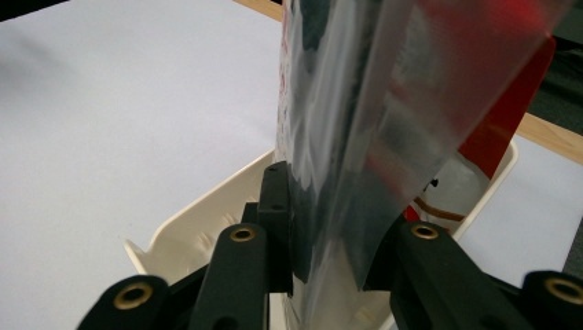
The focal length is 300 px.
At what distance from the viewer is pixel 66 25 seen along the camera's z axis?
0.479 m

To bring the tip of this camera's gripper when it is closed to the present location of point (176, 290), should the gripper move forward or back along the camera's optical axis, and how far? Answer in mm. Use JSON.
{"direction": "back", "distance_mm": 49}

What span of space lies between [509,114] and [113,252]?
284 mm

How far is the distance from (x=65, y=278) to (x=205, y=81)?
0.857 feet

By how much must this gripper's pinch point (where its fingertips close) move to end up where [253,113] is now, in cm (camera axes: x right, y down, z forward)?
(-5.3, -6.8, 24.2)

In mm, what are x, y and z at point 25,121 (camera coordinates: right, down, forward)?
(-307, -50, 343)

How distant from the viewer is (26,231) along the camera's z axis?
0.260 meters

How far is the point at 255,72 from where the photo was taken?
0.404m

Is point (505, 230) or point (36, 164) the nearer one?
point (505, 230)

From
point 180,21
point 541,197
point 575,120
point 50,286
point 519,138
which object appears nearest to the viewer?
point 50,286

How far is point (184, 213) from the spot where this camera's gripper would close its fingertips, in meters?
0.134

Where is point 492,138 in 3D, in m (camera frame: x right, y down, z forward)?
(0.083, -0.011, 0.122)

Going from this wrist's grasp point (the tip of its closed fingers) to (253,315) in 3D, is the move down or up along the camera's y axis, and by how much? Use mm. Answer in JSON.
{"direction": "down", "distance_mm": 18}

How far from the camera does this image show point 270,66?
413 millimetres

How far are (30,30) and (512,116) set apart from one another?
635mm

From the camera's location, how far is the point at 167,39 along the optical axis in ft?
1.491

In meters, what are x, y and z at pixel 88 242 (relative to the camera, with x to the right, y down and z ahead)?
(-0.174, 0.067, 0.255)

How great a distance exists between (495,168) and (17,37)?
632 mm

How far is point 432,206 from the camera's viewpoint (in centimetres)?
17.6

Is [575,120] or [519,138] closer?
[519,138]

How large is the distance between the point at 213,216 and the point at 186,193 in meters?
0.064

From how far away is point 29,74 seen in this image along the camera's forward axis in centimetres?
39.7

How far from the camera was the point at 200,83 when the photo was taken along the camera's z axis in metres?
0.389

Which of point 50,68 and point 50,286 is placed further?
point 50,68

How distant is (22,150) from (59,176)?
0.213ft

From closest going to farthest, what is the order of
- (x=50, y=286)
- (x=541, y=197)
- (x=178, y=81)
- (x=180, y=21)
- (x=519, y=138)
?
(x=50, y=286) → (x=541, y=197) → (x=519, y=138) → (x=178, y=81) → (x=180, y=21)

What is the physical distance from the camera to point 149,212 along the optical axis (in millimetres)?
273
